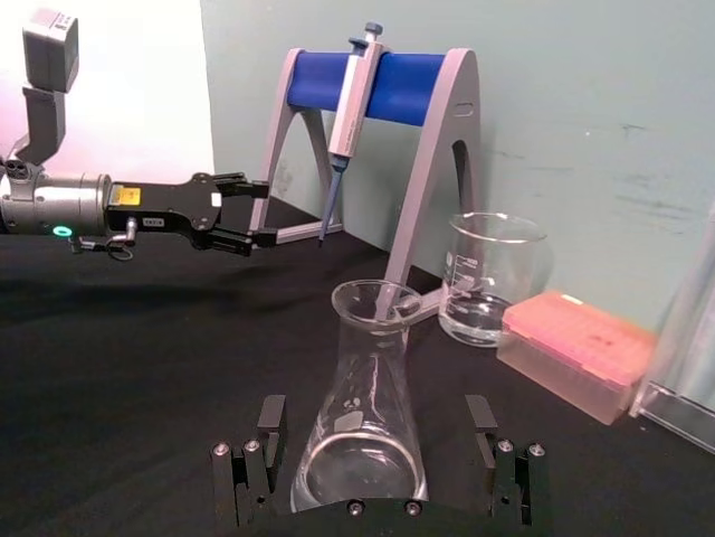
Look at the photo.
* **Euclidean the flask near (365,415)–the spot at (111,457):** 19.4 centimetres
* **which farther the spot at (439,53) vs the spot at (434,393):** the spot at (439,53)
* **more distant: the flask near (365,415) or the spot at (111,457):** the spot at (111,457)
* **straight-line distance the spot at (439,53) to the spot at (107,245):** 41.6 centimetres
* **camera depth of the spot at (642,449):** 33.0 centimetres
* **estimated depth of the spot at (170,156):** 104.6 centimetres
